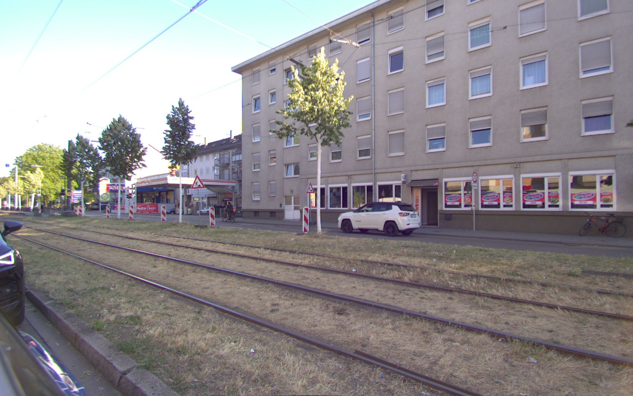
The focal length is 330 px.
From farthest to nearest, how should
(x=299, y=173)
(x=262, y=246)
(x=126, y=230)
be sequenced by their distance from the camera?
(x=299, y=173) > (x=126, y=230) > (x=262, y=246)

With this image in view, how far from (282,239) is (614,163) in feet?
50.1

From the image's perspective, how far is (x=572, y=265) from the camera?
700 cm

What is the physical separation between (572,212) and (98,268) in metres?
19.2

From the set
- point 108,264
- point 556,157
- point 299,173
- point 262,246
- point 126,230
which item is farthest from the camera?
point 299,173

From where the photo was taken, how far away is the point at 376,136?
74.5 feet

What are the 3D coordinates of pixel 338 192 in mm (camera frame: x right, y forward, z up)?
(2442, 29859, 406)

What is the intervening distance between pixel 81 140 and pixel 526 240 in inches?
1491

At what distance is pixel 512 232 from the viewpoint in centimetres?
1722

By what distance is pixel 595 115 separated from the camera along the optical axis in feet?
50.4

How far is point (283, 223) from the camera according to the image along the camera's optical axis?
2607 centimetres

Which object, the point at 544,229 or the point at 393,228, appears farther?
the point at 544,229

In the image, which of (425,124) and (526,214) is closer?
(526,214)

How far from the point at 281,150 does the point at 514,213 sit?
18.2 m

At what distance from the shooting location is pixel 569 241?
13487 millimetres

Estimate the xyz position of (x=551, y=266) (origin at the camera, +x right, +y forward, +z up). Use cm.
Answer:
(507, 695, -143)

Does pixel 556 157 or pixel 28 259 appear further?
pixel 556 157

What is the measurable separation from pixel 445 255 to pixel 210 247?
742cm

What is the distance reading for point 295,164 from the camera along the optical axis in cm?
2796

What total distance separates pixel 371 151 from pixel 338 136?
1136cm

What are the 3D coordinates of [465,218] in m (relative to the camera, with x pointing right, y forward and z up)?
(8.87, 18.93, -1.20)

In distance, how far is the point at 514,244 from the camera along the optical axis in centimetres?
1286

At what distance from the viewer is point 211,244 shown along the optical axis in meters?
12.0
